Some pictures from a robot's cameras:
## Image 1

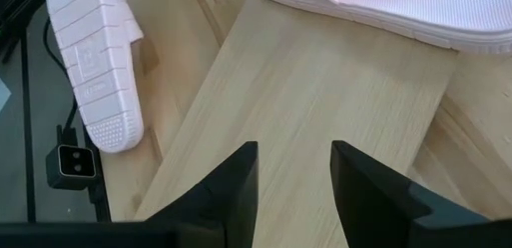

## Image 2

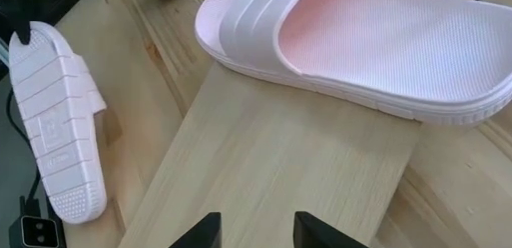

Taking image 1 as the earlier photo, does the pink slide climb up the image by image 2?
No.
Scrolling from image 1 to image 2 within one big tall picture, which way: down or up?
Up.
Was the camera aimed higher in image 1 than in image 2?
No.
